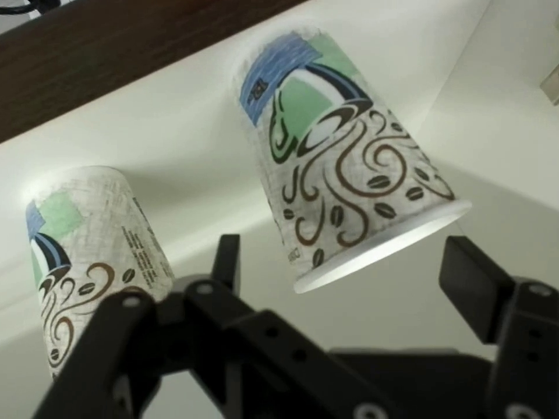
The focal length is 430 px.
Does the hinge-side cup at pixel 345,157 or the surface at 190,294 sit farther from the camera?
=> the hinge-side cup at pixel 345,157
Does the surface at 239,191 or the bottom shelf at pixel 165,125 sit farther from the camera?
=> the surface at 239,191
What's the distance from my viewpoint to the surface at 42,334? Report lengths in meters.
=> 0.479m
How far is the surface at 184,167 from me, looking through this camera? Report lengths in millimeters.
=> 291mm
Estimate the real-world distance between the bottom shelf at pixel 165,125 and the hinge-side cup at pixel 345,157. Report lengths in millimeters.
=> 111mm
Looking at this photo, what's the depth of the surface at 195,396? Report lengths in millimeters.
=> 437mm
